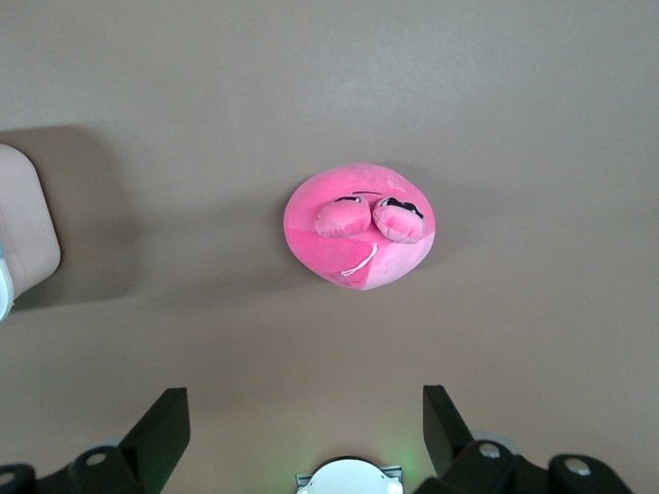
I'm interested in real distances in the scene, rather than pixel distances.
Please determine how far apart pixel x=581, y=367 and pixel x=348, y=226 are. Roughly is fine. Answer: 50 centimetres
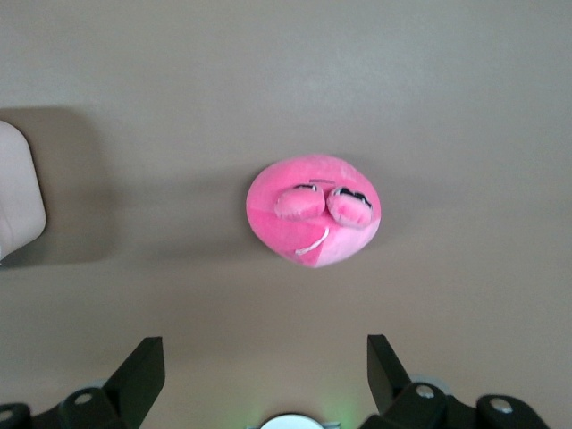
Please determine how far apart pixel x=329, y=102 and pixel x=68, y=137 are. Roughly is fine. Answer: 41 centimetres
